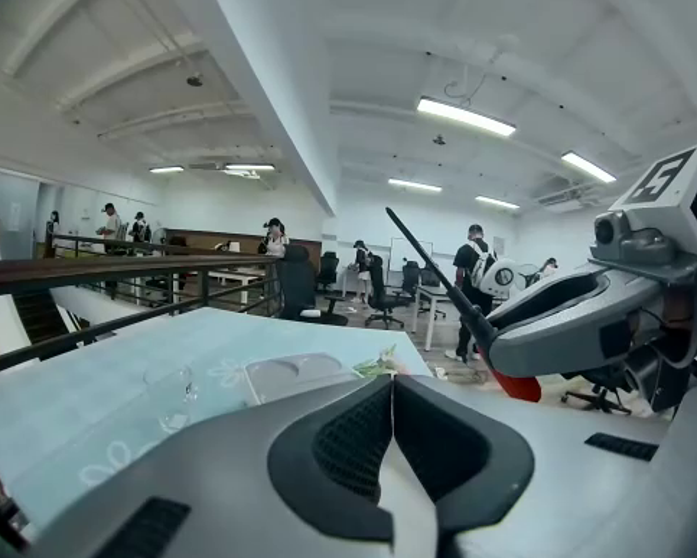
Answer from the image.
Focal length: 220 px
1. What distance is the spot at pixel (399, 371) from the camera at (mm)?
496 millimeters
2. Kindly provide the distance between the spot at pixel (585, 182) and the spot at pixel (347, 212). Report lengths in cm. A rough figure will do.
603 centimeters
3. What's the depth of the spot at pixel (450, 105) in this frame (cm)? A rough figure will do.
186 centimeters
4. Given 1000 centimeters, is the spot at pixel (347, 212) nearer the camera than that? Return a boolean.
true
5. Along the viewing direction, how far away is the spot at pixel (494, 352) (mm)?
97 millimeters
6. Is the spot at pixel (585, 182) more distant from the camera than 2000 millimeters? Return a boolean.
true
